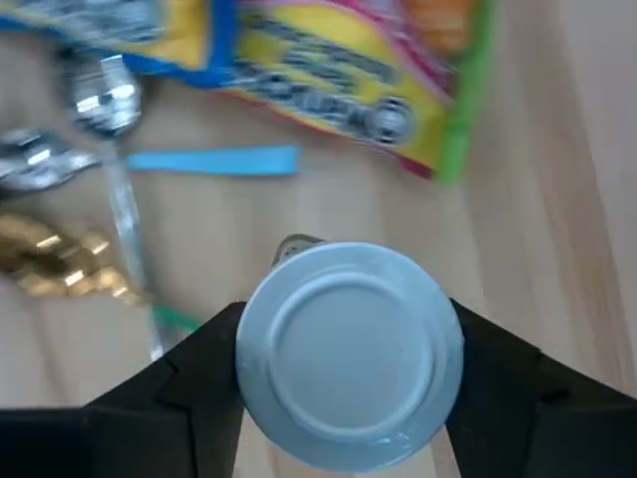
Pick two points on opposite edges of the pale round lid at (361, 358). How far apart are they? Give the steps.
True size ~ 4.0 cm
Opposite edges: (239, 331), (445, 377)
Apparent size = sqrt((445 - 239)**2 + (377 - 331)**2) = 211 px
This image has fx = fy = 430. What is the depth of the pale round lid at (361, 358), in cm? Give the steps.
Depth = focal length * true size / apparent size = 430 * 4.0 / 211 = 8.2 cm
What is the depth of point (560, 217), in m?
0.24
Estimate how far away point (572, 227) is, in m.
0.24
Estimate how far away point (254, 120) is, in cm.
22.7
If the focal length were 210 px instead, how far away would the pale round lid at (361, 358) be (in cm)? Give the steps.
Depth = focal length * true size / apparent size = 210 * 4.0 / 211 = 4.0 cm
